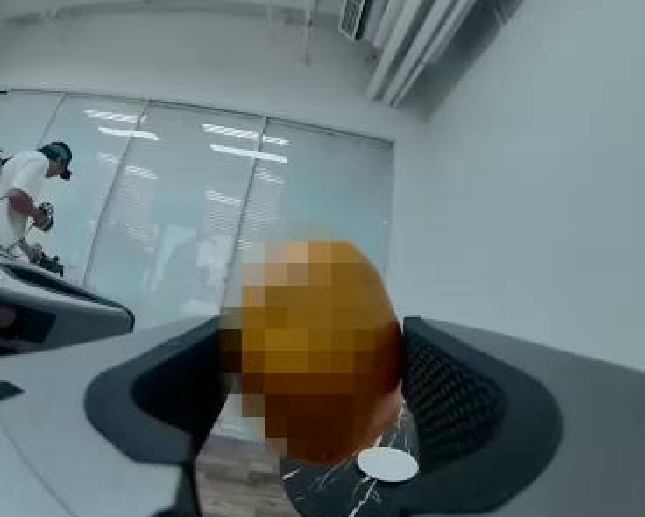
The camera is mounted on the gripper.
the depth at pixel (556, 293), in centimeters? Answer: 78.2
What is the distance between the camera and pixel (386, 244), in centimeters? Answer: 192.3
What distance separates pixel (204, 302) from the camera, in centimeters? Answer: 173.8
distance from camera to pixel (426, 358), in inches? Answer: 3.2
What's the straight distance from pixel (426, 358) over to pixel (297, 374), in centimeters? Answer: 3.9
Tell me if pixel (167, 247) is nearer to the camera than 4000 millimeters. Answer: yes
